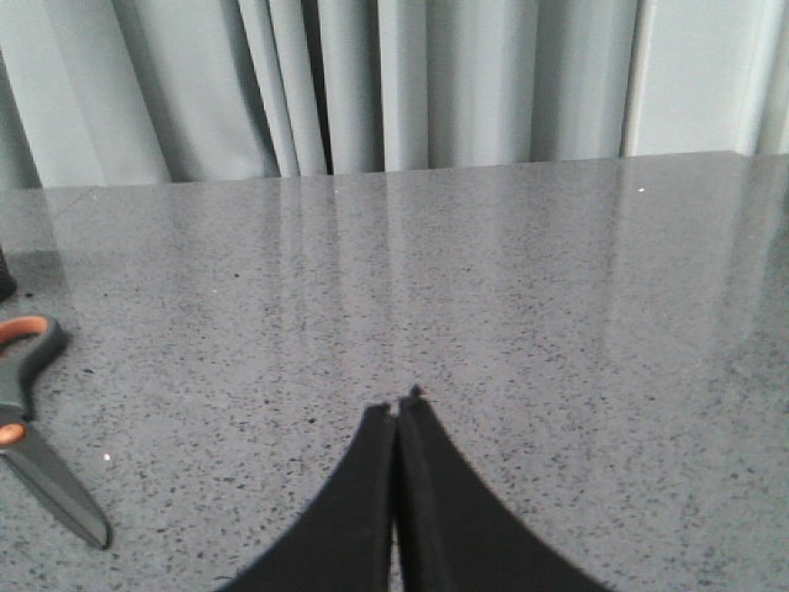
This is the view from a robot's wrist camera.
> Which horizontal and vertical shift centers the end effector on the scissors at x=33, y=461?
left: 0.144 m; down: 0.080 m
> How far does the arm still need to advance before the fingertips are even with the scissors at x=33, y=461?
0.105 m
